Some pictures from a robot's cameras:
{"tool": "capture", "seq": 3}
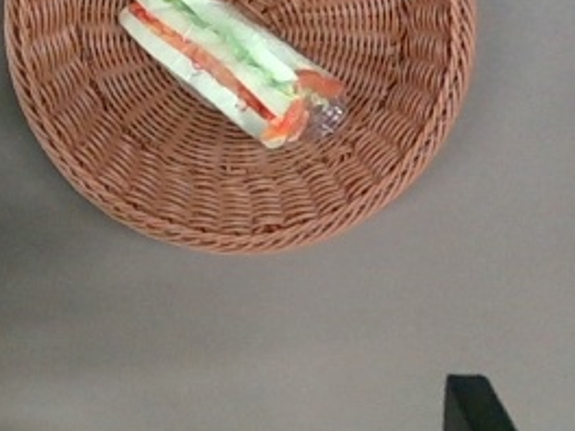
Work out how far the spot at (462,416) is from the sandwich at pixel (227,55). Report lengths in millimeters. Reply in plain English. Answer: They're about 368 mm apart.
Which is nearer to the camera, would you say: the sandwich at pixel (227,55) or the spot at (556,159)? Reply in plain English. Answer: The sandwich at pixel (227,55), it seems.
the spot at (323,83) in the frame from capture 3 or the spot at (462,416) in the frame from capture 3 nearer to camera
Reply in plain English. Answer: I'd say the spot at (462,416) in the frame from capture 3.
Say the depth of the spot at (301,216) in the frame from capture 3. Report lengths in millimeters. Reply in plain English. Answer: It's about 573 mm away.
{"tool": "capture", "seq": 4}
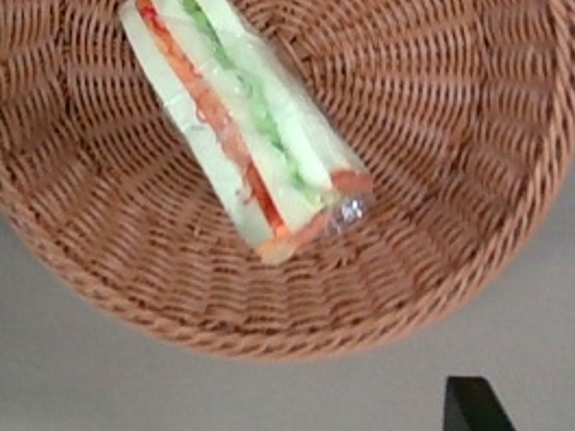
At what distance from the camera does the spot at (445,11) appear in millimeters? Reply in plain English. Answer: That's 410 mm.
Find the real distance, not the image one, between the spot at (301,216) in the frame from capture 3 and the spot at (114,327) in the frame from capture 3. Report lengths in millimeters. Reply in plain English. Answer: About 183 mm, straight-line.
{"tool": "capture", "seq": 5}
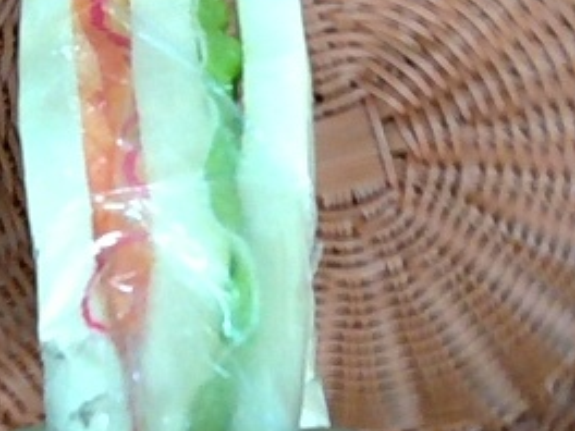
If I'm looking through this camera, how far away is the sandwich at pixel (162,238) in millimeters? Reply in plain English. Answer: About 117 mm from the camera.
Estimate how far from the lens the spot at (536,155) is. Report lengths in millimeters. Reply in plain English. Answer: Approximately 259 mm.
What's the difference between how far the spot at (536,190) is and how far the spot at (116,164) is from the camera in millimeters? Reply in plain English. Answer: Close to 143 mm.
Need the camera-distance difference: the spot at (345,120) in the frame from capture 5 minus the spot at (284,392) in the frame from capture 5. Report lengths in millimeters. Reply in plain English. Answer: The gap is 149 mm.
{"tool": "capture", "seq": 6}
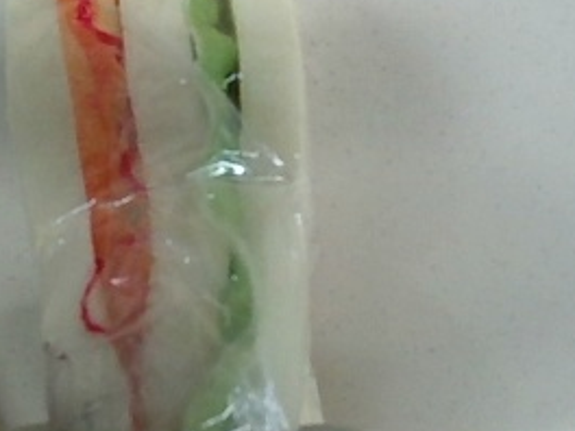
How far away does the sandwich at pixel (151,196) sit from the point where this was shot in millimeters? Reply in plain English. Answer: 122 mm, roughly.
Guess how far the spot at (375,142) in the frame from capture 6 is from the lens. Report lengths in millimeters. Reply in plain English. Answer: Maybe 180 mm.
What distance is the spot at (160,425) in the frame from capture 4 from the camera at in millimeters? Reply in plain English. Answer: The spot at (160,425) in the frame from capture 4 sits about 537 mm away.
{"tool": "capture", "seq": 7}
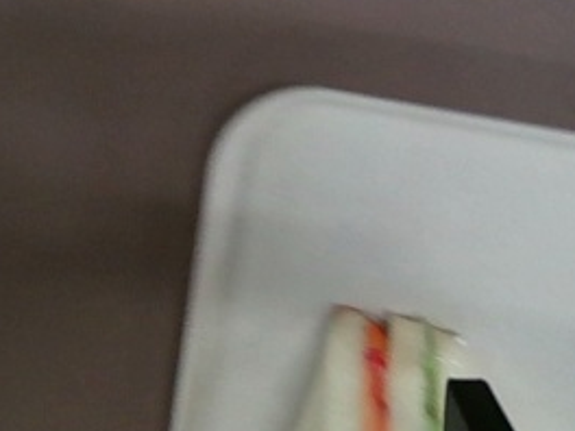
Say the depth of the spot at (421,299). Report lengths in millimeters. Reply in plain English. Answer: It's 300 mm away.
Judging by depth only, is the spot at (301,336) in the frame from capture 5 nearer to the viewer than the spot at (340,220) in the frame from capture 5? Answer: yep
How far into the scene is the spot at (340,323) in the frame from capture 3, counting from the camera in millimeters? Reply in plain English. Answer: 658 mm.
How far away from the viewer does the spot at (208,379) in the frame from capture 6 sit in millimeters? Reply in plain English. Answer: Around 111 mm.
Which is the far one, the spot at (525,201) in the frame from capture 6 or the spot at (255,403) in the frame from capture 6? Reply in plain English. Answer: The farther one is the spot at (525,201) in the frame from capture 6.
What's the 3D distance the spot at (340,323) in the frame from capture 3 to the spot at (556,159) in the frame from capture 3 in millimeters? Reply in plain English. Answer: Roughly 201 mm in a straight line.
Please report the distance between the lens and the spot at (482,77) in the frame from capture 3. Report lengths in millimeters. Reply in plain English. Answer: 588 mm or so.
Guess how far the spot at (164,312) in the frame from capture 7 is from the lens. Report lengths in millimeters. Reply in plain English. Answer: Estimated at 313 mm.
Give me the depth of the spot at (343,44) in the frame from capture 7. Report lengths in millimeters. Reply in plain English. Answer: Depth: 275 mm.
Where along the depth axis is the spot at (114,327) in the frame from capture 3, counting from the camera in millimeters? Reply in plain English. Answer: 654 mm from the camera.
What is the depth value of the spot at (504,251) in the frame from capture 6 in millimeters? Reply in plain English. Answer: I'd estimate 190 mm.
